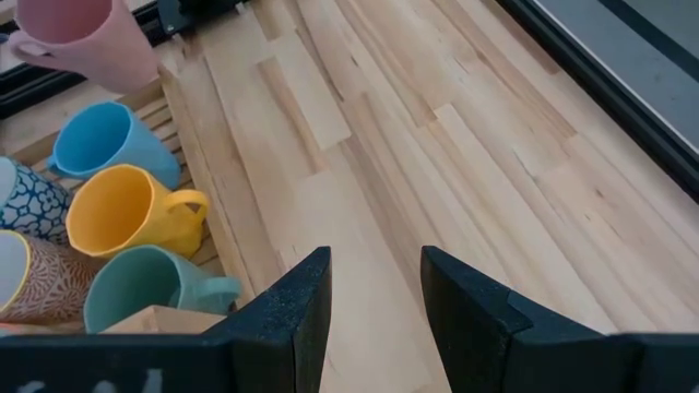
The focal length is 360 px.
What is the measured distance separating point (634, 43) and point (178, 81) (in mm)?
1701

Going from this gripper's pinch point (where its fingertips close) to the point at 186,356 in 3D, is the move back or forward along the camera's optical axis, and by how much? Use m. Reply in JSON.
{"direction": "back", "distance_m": 0.074}

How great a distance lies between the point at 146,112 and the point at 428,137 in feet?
1.251

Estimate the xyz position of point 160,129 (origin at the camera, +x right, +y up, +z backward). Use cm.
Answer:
(-25.3, 9.4, -47.8)

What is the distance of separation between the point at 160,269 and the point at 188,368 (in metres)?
0.322

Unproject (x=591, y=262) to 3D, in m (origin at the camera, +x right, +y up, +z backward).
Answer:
(0.225, -0.059, -0.327)

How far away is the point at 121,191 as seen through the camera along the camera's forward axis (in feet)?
1.149

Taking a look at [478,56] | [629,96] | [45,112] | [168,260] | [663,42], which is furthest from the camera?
[663,42]

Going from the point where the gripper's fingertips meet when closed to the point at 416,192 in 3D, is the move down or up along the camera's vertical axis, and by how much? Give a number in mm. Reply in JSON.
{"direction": "up", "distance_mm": 25}

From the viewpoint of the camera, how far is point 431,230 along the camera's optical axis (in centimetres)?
36.4

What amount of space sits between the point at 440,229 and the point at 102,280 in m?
0.310

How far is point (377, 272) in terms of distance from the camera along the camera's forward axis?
1.174 feet

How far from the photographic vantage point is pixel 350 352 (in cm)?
33.4

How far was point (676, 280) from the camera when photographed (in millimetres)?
310

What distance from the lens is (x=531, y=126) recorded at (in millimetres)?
390

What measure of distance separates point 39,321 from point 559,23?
2.066ft

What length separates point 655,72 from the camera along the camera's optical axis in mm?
1365

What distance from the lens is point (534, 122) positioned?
0.391m

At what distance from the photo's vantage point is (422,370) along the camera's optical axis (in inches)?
12.49

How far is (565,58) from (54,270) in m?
0.571

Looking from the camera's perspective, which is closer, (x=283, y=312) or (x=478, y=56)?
(x=283, y=312)

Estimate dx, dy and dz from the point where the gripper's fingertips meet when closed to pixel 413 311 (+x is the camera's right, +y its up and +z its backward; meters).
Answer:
(0.051, -0.088, -0.229)

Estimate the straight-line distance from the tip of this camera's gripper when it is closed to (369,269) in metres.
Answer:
0.257

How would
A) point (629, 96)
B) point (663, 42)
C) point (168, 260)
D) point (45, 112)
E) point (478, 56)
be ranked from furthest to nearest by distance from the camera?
point (663, 42) > point (45, 112) > point (478, 56) > point (629, 96) > point (168, 260)

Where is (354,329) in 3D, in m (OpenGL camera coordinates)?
(0.006, -0.124, -0.341)

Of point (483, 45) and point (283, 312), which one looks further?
point (483, 45)

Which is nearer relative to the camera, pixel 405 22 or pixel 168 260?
pixel 168 260
